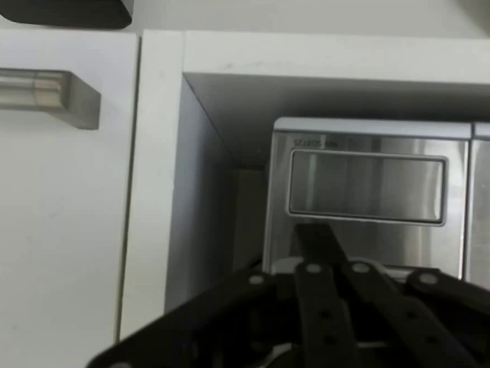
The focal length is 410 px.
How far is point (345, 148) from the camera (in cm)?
18.4
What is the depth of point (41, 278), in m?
0.18
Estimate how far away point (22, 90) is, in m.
0.15
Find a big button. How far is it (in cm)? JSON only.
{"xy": [365, 186], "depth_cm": 18.3}
